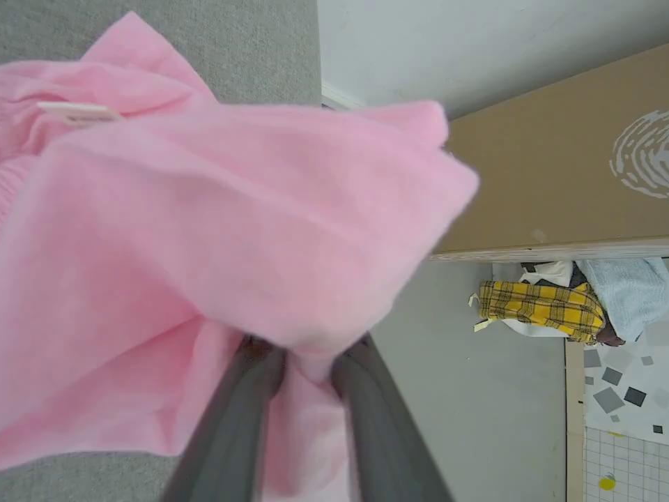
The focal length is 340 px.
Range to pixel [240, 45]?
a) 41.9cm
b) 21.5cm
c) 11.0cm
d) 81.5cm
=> b
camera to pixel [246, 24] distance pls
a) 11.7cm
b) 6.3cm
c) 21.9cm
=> c
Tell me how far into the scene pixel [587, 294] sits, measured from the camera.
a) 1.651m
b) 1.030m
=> b
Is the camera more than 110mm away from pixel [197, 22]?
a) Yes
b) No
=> a
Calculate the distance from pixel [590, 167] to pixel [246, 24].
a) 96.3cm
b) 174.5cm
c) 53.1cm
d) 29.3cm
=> c
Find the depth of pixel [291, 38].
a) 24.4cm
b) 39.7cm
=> a
